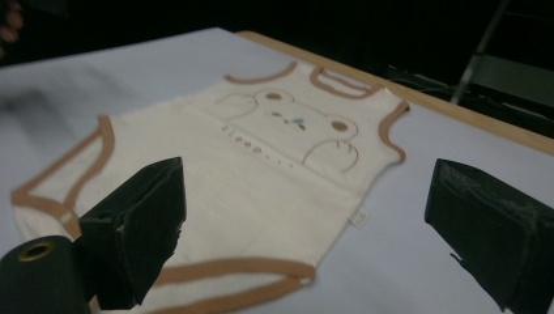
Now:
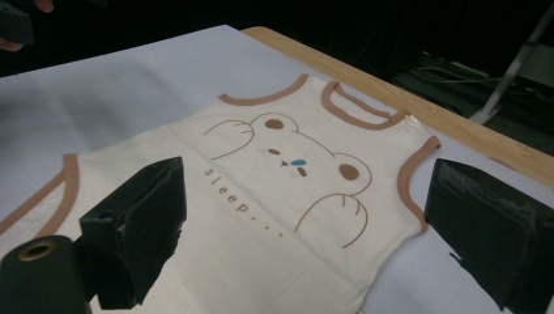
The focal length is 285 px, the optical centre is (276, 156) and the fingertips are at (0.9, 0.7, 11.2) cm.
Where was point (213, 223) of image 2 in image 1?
[235, 160]
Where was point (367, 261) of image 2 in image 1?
[361, 178]
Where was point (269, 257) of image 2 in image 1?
[284, 179]
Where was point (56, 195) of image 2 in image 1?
[96, 146]
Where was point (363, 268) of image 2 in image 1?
[359, 182]
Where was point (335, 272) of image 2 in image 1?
[337, 186]
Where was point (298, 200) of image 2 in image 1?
[301, 144]
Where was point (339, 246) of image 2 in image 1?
[338, 171]
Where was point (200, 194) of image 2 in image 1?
[220, 143]
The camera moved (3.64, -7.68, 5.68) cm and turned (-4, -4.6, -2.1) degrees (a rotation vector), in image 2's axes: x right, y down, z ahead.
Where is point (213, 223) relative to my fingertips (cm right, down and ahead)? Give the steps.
Match in image 1: (235, 160)
Lens distortion: small
Corrected for the turn = (235, 160) rotated by (4, 4.6, 2.1) degrees = (258, 139)
Disparity in y = 139 - 223 = -84 px
Pixels from centre = 139 - 156 = -17 px
Depth = (focal length * move down - pixels from centre * move ahead) / disparity = (285 * (-7.68) - (-17) * 5.68) / (-84) = (-2188.8 - (-96.56)) / (-84) = -2092.24 / (-84) = 24.9 cm
Right of the camera = (x - centre x) * depth / focal length = (213 - 276) * 24.9 / 285 = -5.5 cm
Down from the camera = (y - centre y) * depth / focal length = (223 - 156) * 24.9 / 285 = 5.9 cm
From the fingertips = (right, down, depth) - fingertips = (-5.5, 5.9, 24.9) - (0.9, 0.7, 11.2) = (-6.4, 5.2, 13.7) cm
Would closing now pinch that exact spot? no
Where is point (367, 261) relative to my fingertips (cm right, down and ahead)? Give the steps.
Match in image 1: (361, 178)
Lens distortion: small
Corrected for the turn = (361, 178) rotated by (4, 4.6, 2.1) degrees = (386, 162)
Disparity in y = 162 - 261 = -99 px
Pixels from centre = 162 - 156 = 6 px
Depth = (focal length * move down - pixels from centre * move ahead) / disparity = (285 * (-7.68) - 6 * 5.68) / (-99) = (-2188.8 - 34.08) / (-99) = -2222.88 / (-99) = 22.5 cm
Right of the camera = (x - centre x) * depth / focal length = (367 - 276) * 22.5 / 285 = 7.2 cm
Down from the camera = (y - centre y) * depth / focal length = (261 - 156) * 22.5 / 285 = 8.3 cm
From the fingertips = (right, down, depth) - fingertips = (7.2, 8.3, 22.5) - (0.9, 0.7, 11.2) = (6.3, 7.6, 11.3) cm
Would closing now pinch that exact spot? no
